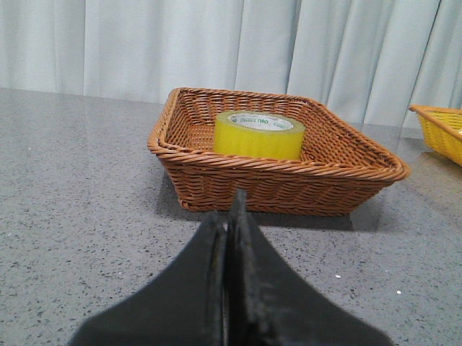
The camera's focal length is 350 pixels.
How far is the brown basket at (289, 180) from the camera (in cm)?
33.5
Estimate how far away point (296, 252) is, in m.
0.29
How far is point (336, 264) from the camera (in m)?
0.28
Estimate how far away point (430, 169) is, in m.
0.54
